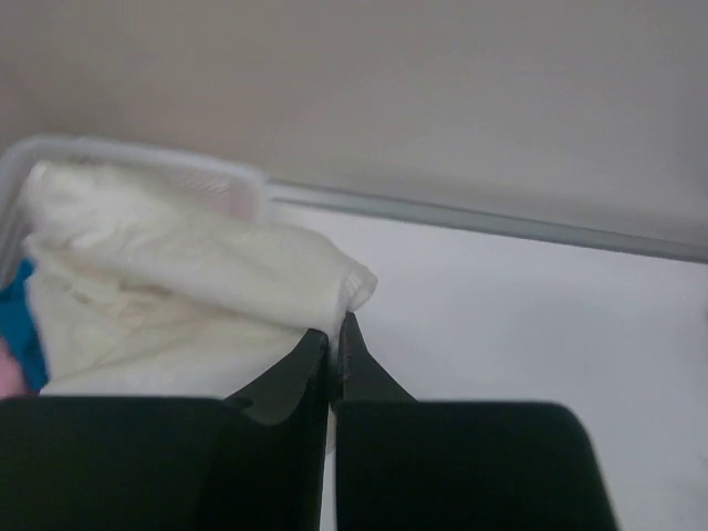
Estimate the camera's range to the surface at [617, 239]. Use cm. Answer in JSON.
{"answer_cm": 65.8}
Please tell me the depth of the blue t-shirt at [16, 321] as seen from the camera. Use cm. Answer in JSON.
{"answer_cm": 39.5}
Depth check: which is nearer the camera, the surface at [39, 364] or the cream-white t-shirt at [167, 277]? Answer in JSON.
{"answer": "cream-white t-shirt at [167, 277]"}
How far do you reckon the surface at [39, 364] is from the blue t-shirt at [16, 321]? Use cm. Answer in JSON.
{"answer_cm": 4.5}
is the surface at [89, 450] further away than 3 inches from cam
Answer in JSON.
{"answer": false}
